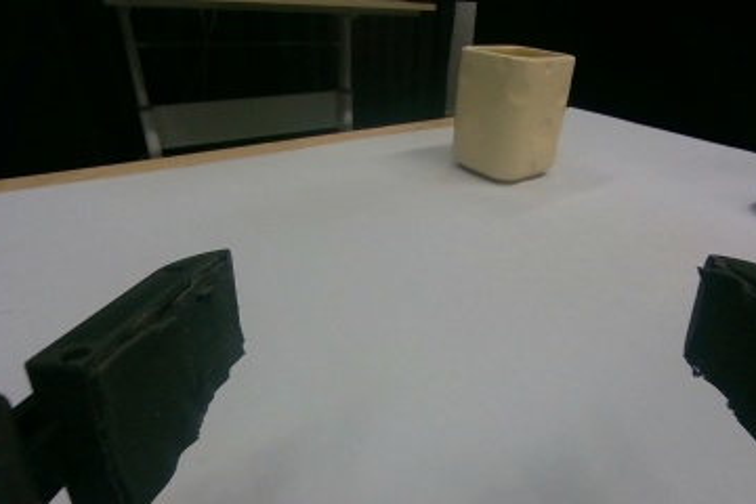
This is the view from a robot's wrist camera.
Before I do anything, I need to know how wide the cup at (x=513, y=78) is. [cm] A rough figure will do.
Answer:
Around 10 cm
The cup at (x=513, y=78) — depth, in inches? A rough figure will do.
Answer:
Around 15 in
